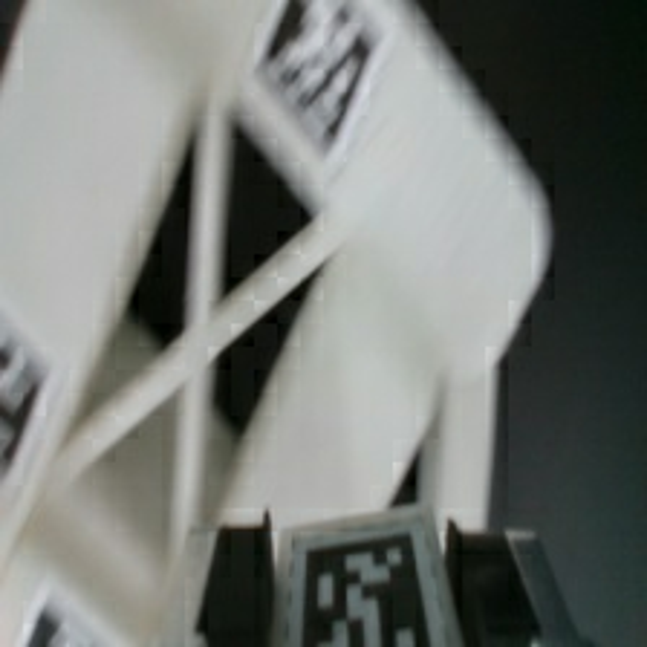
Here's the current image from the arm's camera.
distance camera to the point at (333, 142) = 13 centimeters.
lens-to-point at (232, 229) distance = 20 centimeters.
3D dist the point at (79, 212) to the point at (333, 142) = 7 centimeters.
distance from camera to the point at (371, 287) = 13 centimeters.
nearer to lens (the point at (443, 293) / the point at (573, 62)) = The point at (443, 293).
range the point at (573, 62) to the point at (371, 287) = 13 centimeters.
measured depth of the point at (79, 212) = 11 centimeters.
